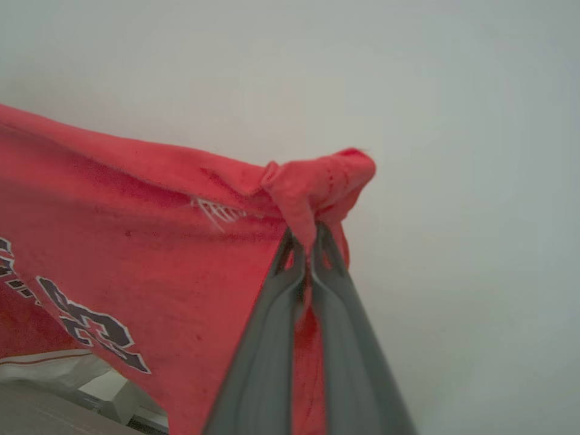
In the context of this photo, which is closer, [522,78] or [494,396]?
[522,78]

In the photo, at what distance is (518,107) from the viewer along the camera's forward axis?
187 millimetres

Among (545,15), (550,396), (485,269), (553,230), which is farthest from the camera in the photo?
(550,396)

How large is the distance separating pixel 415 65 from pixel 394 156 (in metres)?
0.063

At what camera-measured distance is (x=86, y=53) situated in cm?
25.9

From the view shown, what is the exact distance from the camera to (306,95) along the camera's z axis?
222 mm

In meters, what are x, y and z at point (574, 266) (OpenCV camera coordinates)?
(0.225, 0.039, 0.217)

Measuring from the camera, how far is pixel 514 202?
21.1 centimetres

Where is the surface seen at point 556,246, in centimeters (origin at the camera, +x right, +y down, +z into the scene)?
(20.6, 2.2, 21.5)

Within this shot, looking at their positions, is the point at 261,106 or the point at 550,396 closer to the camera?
the point at 261,106

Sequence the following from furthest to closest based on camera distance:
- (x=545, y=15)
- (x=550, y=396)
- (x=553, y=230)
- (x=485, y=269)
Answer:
1. (x=550, y=396)
2. (x=485, y=269)
3. (x=553, y=230)
4. (x=545, y=15)

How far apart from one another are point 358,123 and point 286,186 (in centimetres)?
15.8

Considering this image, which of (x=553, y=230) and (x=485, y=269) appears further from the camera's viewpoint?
(x=485, y=269)

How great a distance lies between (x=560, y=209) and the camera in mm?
204

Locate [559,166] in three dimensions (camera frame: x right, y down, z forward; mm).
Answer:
(188, -36, 193)

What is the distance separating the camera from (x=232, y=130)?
251mm

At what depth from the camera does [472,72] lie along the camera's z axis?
0.186 meters

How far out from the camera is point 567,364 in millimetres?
254

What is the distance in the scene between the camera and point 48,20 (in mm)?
257

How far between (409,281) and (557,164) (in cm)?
14.2

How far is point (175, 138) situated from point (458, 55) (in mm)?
231

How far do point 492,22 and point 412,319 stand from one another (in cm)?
24.5

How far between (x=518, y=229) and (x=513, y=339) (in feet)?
0.378
